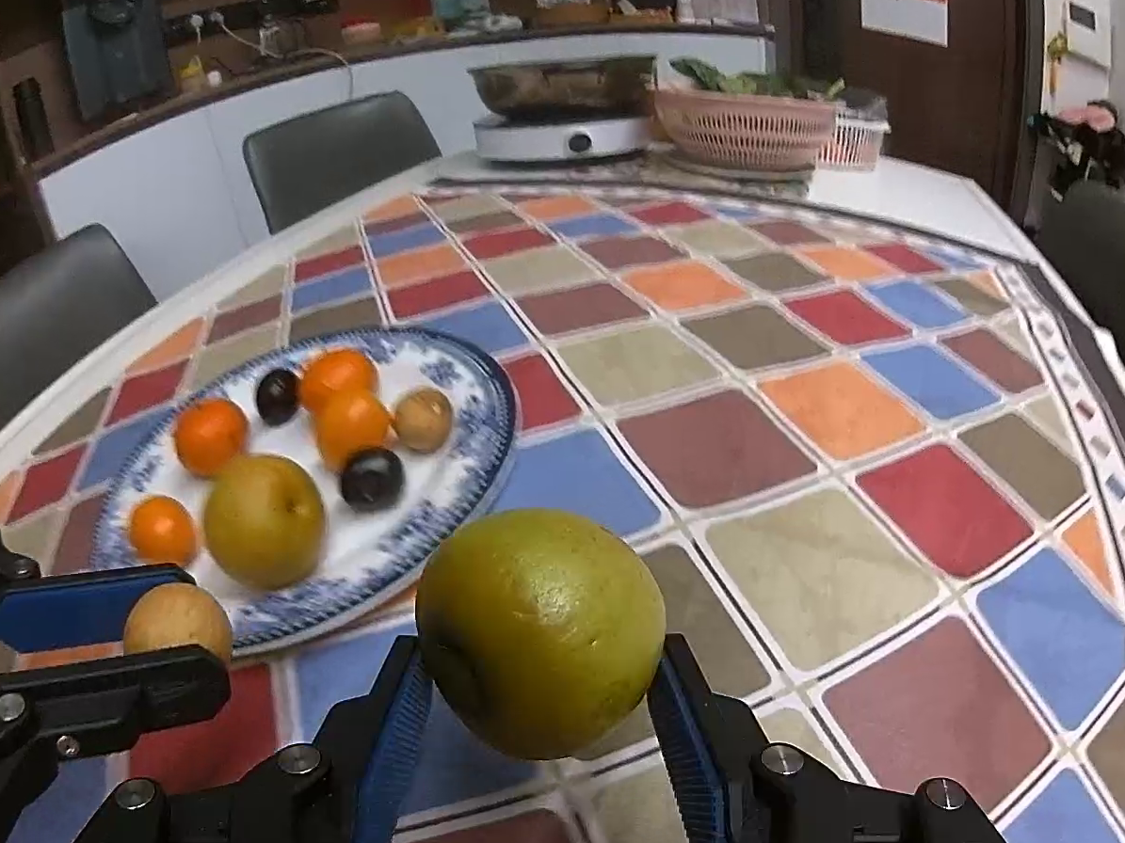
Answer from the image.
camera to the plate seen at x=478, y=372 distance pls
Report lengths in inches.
10.9 in or so.
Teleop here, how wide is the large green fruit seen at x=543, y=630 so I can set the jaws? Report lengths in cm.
Roughly 4.4 cm.
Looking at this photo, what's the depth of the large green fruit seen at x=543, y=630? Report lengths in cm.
Its depth is about 8.9 cm.
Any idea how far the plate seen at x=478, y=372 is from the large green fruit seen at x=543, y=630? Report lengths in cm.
My estimate is 20.8 cm.
